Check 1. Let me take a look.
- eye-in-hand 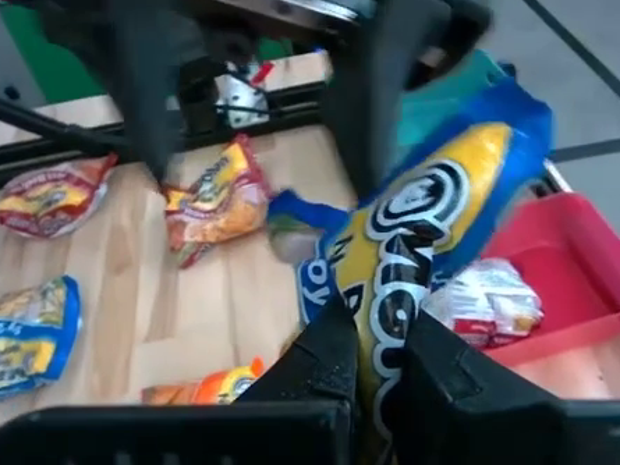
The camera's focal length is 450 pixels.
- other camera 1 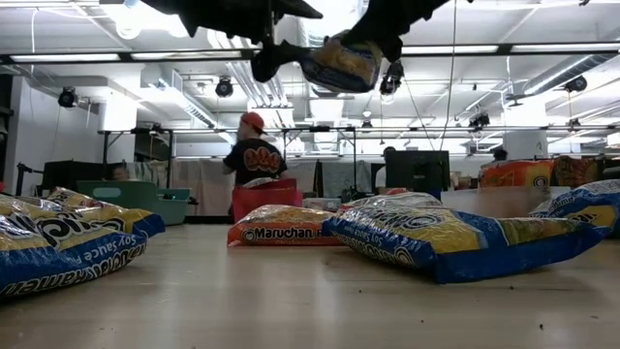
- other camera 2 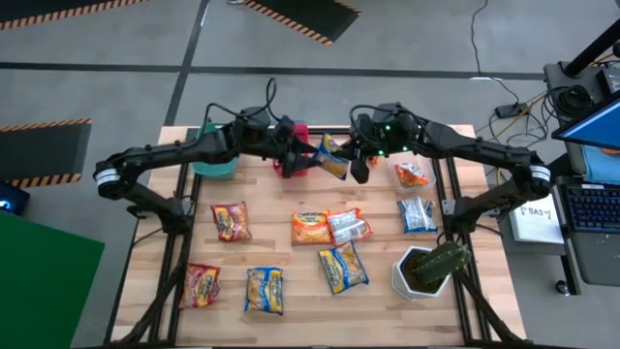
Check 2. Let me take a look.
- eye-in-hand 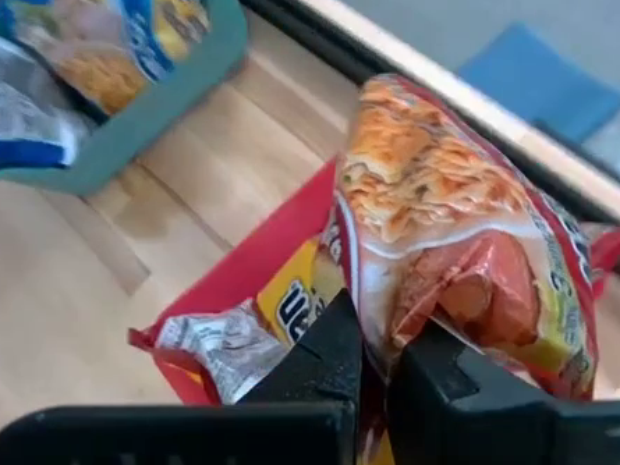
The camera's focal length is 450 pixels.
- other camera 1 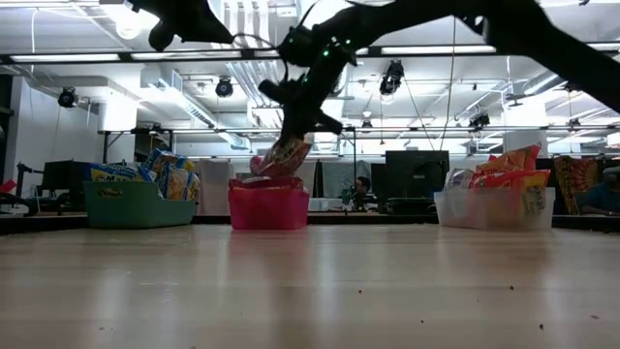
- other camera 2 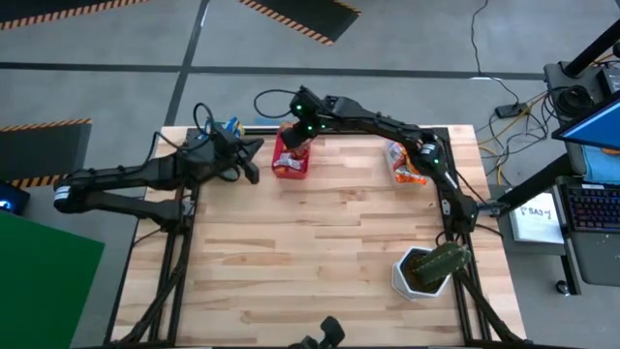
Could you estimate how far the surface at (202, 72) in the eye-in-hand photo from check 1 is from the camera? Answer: 56.5 cm
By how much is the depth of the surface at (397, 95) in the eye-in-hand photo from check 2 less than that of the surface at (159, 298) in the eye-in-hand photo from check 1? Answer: 35.6 cm
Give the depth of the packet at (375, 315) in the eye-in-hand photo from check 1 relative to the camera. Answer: 8.6 cm
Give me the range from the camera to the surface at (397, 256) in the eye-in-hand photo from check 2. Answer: 8.7 cm
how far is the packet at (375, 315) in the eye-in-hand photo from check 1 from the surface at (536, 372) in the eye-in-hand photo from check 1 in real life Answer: 35.7 cm
